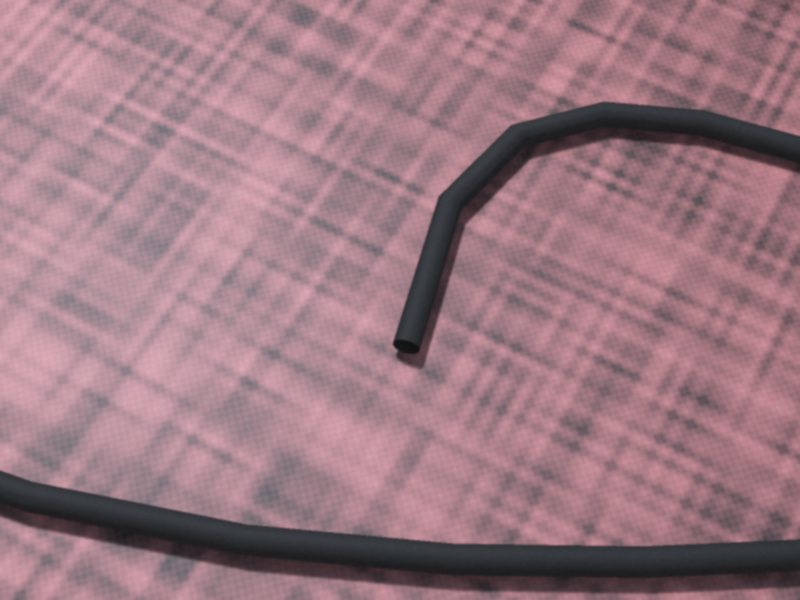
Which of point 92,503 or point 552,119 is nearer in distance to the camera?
point 92,503

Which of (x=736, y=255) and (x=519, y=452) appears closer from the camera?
(x=519, y=452)

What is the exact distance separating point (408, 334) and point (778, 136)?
10.4 cm

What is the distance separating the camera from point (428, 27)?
35.1 cm

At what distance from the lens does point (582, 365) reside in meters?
0.303

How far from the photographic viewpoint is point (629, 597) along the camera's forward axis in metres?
0.277

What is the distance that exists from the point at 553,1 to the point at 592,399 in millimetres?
114

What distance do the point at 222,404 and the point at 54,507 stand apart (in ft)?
0.136

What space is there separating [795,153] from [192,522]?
16.5 centimetres

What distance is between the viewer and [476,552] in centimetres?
27.4

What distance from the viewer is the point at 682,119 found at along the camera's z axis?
0.330 meters

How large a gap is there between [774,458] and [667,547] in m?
0.034

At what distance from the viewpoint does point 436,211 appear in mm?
316

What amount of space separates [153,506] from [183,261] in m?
0.062

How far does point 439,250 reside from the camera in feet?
1.017

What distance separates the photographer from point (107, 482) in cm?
28.8

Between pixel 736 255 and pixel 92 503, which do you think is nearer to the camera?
pixel 92 503

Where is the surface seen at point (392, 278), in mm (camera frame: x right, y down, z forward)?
(-2, -5, 313)

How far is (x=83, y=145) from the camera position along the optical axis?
0.331 meters

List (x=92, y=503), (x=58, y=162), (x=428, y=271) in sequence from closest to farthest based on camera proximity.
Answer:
(x=92, y=503)
(x=428, y=271)
(x=58, y=162)

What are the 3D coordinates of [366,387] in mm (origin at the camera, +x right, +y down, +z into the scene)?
(-7, 19, 299)

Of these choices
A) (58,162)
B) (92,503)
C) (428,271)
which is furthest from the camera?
(58,162)

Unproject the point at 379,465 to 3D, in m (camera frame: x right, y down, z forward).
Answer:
(-0.004, 0.035, 0.290)
